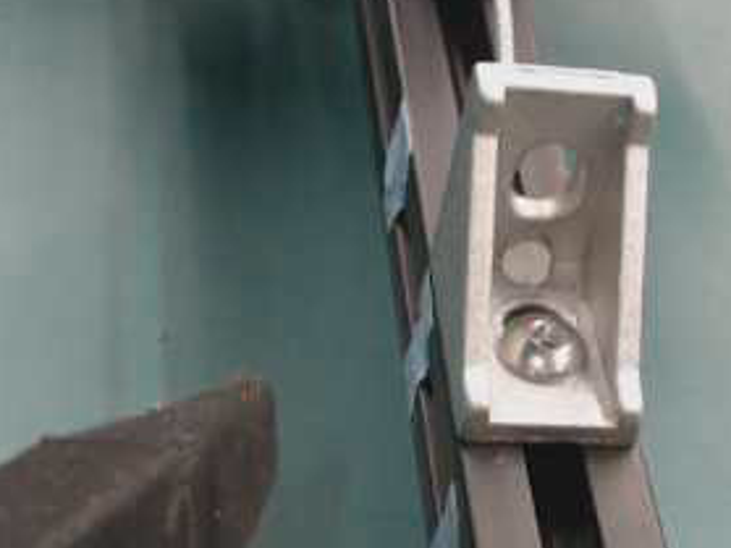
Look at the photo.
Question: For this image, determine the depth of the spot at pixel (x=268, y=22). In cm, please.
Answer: Approximately 27.6 cm.

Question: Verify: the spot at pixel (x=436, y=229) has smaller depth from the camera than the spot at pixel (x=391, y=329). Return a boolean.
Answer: True

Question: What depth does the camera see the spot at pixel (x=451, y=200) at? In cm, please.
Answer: Approximately 17.7 cm.

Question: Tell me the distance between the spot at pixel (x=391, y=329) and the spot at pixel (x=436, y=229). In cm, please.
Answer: Approximately 4.6 cm.

